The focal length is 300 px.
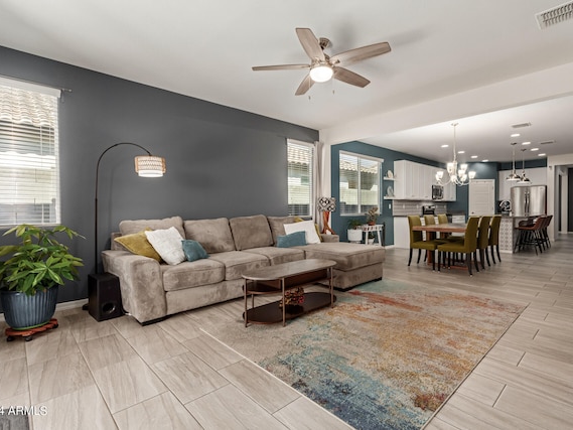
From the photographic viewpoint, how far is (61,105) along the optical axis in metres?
3.50

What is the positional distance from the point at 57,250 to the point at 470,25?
4.28 meters

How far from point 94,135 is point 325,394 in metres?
3.73

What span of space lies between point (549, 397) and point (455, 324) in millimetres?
1079

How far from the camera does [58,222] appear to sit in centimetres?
349

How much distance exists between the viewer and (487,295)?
3.66 meters

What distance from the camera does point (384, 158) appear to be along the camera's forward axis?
7.89 metres

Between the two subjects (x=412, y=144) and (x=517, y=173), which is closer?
(x=412, y=144)

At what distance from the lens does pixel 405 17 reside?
2.55m

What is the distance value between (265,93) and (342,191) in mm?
3254

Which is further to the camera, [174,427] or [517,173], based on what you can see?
[517,173]

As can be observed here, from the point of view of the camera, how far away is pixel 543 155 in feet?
29.5

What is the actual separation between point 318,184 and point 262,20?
12.5ft

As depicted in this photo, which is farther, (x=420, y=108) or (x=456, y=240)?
(x=456, y=240)

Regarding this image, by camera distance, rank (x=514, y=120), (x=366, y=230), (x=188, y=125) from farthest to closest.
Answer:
(x=366, y=230), (x=514, y=120), (x=188, y=125)

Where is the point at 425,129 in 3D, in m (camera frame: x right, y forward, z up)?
(2.81, 5.99, 1.73)

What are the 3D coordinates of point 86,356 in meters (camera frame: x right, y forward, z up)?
(-1.51, 2.36, -1.08)

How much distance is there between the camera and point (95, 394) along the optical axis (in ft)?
6.15

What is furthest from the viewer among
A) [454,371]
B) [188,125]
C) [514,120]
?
[514,120]

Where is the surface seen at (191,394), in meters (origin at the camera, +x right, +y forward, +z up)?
(-0.56, 1.83, -1.07)

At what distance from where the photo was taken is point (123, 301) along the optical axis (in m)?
3.18

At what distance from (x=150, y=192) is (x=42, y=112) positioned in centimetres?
137

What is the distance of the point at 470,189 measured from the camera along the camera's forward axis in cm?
1081
